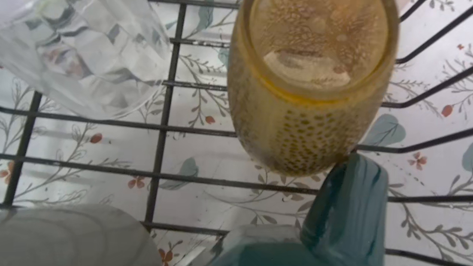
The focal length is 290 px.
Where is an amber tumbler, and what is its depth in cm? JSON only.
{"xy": [304, 110], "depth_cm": 8.8}
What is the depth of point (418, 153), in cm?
18.5
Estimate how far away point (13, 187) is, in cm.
18.5
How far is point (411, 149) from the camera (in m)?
0.185
